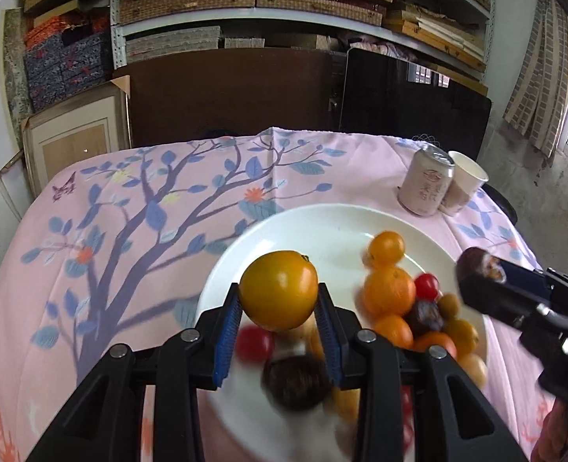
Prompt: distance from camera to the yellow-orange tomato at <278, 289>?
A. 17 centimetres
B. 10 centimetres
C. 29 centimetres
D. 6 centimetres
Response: B. 10 centimetres

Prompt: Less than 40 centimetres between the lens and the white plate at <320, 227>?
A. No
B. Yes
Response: B. Yes

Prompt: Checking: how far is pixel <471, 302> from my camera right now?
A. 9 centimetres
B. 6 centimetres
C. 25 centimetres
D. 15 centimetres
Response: A. 9 centimetres

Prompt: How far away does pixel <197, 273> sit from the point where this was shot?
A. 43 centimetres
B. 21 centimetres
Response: B. 21 centimetres

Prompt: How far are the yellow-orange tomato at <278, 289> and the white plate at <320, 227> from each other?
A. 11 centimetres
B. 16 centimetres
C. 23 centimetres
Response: B. 16 centimetres

